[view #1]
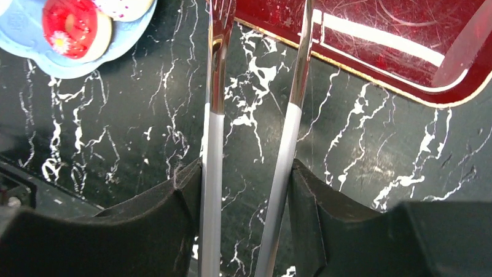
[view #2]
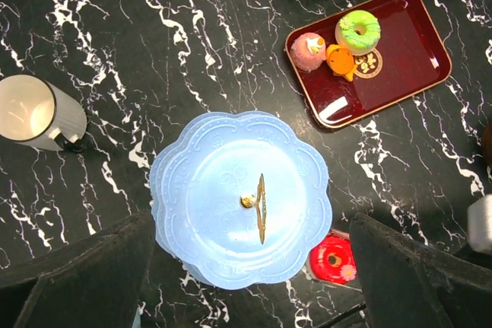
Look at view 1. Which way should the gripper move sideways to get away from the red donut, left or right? Right.
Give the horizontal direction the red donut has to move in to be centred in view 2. Left.
